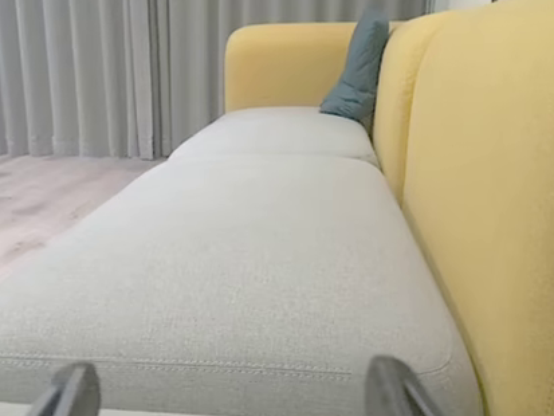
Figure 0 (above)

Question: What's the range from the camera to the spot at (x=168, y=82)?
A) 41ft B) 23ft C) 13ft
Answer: C) 13ft

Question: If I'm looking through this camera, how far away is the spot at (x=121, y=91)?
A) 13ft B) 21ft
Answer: A) 13ft

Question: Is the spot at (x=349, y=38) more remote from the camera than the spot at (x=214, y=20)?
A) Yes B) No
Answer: B) No

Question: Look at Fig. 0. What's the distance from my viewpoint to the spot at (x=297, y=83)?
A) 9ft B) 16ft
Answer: A) 9ft

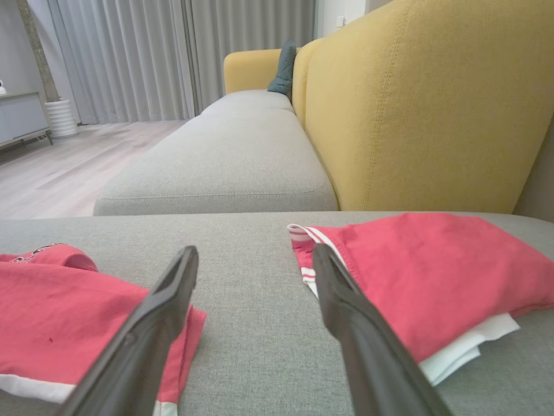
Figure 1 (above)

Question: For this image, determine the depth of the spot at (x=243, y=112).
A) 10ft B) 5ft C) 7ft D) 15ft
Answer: B) 5ft

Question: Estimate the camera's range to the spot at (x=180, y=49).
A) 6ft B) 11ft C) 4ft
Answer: B) 11ft

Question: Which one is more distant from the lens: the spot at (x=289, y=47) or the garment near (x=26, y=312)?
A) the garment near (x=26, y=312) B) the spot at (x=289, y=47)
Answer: B) the spot at (x=289, y=47)

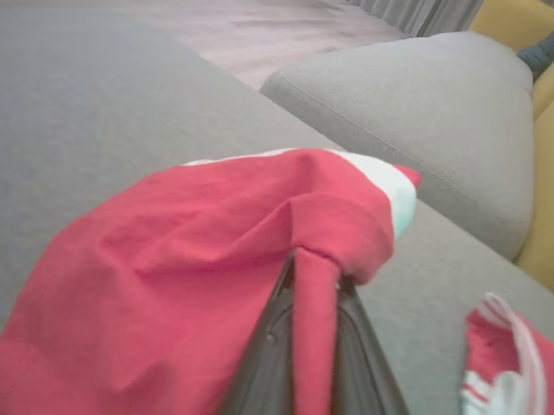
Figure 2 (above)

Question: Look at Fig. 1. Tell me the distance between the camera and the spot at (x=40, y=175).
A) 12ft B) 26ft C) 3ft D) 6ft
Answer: D) 6ft

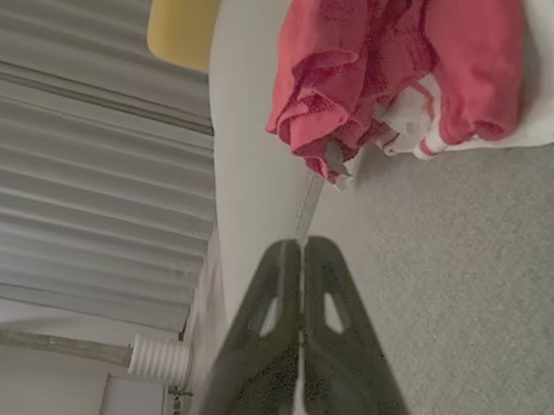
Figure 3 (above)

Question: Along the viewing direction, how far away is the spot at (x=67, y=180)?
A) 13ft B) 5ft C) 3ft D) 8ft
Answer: A) 13ft

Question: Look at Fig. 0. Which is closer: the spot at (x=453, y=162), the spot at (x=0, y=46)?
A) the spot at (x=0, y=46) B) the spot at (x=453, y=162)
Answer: B) the spot at (x=453, y=162)

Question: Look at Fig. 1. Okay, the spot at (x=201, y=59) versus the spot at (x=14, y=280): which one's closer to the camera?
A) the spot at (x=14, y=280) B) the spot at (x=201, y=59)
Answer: A) the spot at (x=14, y=280)

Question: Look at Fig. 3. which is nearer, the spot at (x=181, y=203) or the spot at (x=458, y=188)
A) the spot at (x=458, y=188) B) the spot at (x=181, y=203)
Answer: A) the spot at (x=458, y=188)

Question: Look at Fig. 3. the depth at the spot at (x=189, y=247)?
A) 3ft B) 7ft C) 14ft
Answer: C) 14ft

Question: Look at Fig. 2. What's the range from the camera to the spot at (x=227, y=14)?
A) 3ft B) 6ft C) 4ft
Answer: B) 6ft

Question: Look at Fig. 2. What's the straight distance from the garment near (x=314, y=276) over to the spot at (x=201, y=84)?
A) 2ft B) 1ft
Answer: B) 1ft

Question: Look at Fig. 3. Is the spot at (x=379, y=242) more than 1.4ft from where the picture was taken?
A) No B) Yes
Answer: A) No

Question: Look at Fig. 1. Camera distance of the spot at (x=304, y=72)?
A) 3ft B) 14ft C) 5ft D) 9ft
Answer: C) 5ft

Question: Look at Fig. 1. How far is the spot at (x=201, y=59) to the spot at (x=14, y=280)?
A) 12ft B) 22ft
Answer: A) 12ft

